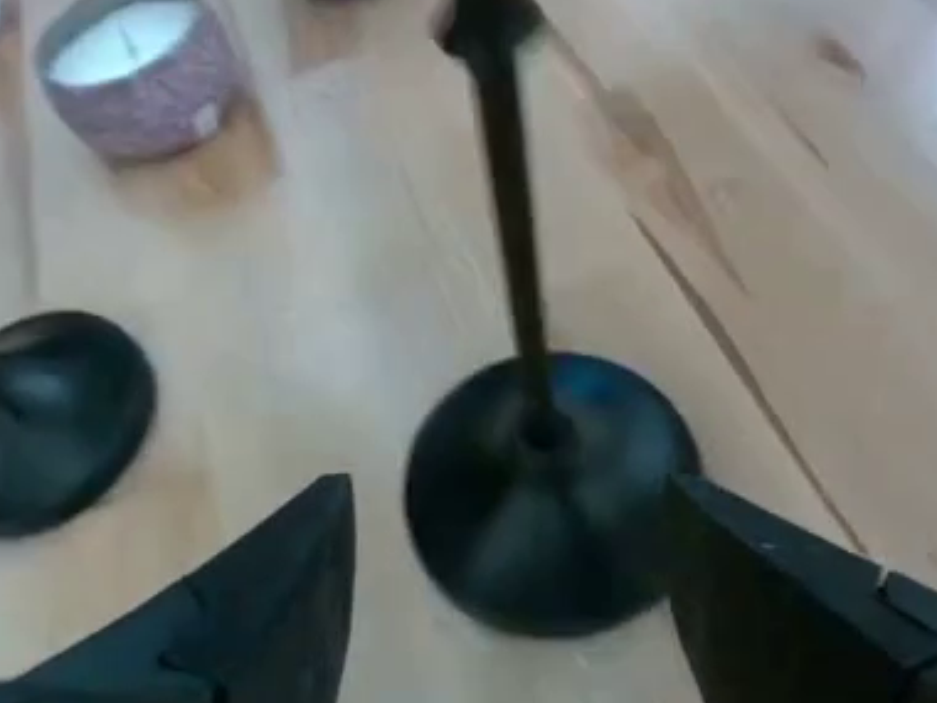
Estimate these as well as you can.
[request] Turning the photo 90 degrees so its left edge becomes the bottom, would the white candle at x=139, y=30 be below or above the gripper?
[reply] Below.
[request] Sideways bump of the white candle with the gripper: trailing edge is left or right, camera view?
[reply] Right.
